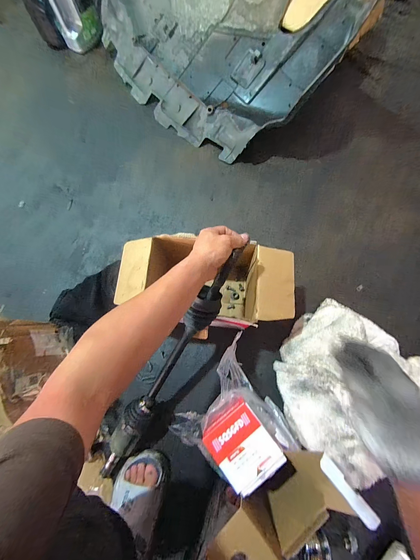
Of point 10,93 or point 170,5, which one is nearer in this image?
point 170,5

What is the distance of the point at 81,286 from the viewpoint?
0.72m

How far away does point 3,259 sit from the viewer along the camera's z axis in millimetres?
822

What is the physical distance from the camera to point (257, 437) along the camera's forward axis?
0.46m

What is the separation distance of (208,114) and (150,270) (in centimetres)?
71.5

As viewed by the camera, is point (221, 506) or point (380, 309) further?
point (380, 309)

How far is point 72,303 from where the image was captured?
0.70 meters

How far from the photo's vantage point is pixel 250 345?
0.71 metres

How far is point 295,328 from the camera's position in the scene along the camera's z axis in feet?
2.25

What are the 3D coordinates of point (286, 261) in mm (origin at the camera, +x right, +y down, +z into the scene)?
(194, -46, 586)

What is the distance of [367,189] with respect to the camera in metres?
0.88

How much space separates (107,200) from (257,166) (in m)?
0.58

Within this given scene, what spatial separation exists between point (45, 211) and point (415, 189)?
53.67 inches

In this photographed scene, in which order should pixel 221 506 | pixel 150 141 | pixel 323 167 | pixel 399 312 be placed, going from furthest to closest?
pixel 150 141 → pixel 323 167 → pixel 399 312 → pixel 221 506

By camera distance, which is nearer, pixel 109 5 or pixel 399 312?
pixel 399 312

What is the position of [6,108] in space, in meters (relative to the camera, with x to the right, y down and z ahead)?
(-0.934, -0.787, 1.061)

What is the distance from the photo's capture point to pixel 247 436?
456mm

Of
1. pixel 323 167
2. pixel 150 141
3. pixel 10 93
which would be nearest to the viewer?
pixel 323 167

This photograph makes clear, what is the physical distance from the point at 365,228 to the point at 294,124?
532 mm

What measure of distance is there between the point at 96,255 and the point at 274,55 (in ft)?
3.12

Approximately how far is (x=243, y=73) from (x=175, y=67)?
0.981ft

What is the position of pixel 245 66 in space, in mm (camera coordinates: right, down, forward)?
(133, -803, 870)

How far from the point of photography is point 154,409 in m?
0.66
